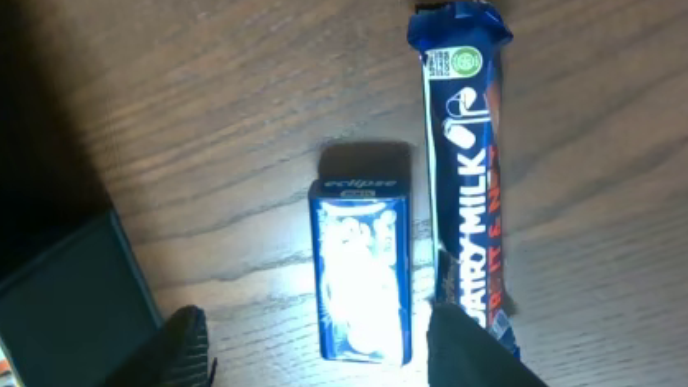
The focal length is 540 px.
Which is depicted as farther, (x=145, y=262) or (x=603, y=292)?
(x=145, y=262)

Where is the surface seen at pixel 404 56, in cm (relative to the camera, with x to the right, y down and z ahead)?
(2.3, -5.3, 20.4)

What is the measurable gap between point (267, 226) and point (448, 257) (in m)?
0.080

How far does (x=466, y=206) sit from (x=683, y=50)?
0.309 feet

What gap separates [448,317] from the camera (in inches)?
3.48

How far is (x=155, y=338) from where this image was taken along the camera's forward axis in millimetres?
79

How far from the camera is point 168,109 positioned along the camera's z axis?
0.225 meters

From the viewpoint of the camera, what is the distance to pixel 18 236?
0.243 metres

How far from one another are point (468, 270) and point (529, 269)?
0.040 meters

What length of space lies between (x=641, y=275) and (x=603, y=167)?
0.161 ft

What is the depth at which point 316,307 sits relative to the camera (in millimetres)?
250

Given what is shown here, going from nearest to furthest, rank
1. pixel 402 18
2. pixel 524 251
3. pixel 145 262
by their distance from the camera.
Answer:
1. pixel 402 18
2. pixel 524 251
3. pixel 145 262

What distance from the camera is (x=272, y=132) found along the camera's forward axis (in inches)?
8.75

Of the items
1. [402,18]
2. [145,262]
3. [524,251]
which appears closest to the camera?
[402,18]

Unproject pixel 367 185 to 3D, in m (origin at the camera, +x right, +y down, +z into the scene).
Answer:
(0.009, -0.004, 0.212)

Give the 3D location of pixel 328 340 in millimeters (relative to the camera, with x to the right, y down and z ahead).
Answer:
(-7, 61, 230)

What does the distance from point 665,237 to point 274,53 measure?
170 millimetres

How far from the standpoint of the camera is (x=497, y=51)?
0.594ft

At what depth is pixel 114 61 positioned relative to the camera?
0.723ft

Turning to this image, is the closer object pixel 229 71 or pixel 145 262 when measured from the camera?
pixel 229 71

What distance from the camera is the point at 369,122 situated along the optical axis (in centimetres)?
21.5

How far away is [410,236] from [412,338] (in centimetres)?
5.0
